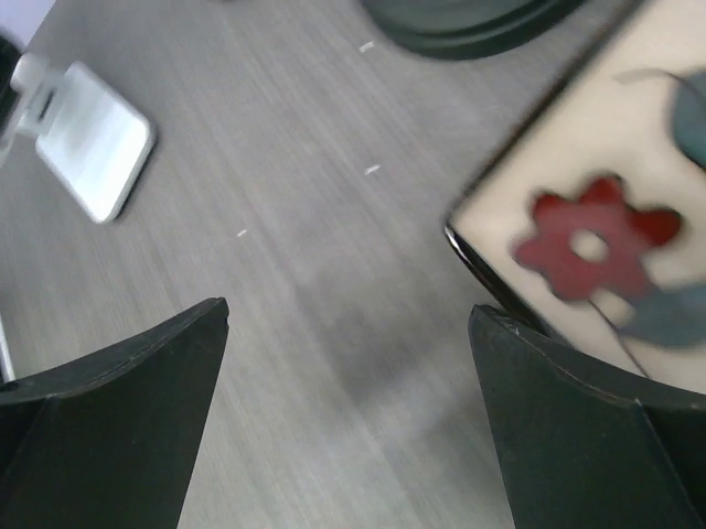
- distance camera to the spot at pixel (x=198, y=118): 9 in
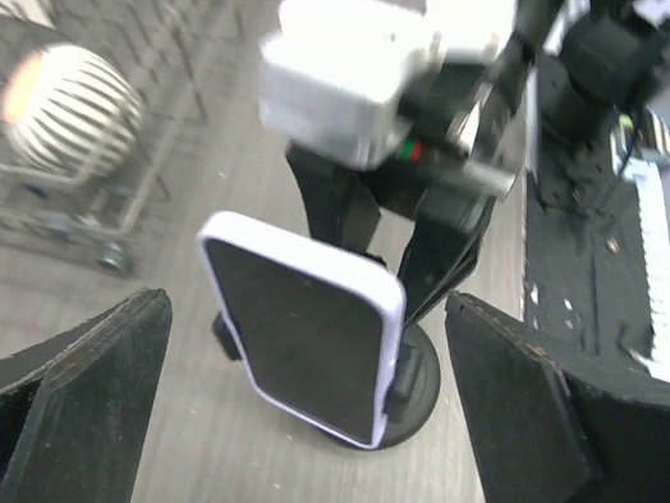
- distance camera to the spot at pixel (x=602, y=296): 17 in
